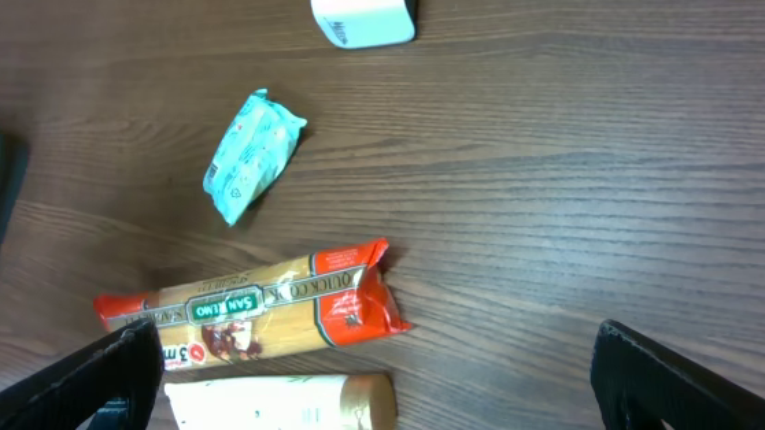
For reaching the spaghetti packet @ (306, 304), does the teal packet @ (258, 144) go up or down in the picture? down
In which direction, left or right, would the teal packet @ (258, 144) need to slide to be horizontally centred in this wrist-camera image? right
